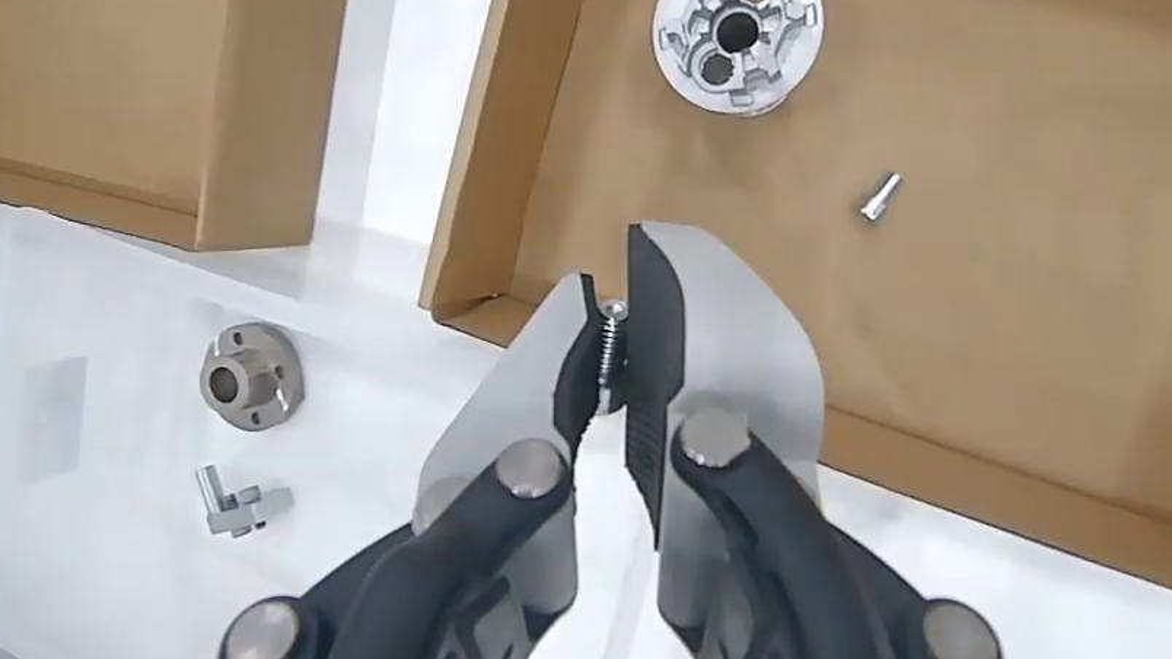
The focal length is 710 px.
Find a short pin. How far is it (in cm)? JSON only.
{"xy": [878, 196], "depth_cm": 28.7}
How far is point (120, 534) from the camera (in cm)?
39.9
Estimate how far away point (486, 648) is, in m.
0.077
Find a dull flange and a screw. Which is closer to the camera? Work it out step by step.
Dull flange: pixel (249, 381), depth ≈ 34.2 cm
Screw: pixel (610, 346), depth ≈ 11.6 cm
Depths: 11.6 < 34.2
Answer: screw
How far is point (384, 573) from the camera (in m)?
0.072
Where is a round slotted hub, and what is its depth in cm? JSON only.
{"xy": [738, 34], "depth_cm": 25.0}
